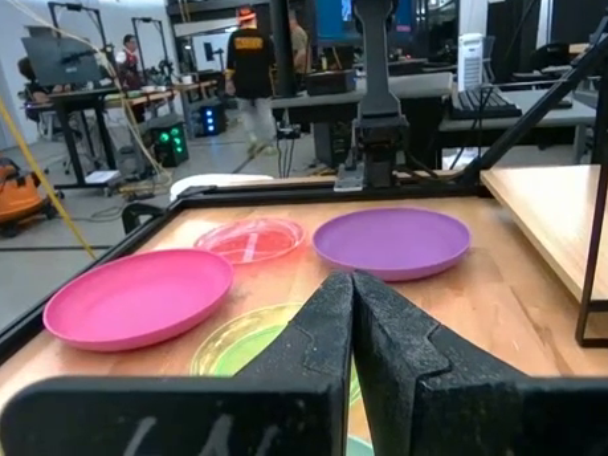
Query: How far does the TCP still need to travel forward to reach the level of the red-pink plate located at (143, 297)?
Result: 33.3 cm.
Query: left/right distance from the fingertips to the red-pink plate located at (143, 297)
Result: 20.6 cm to the left.
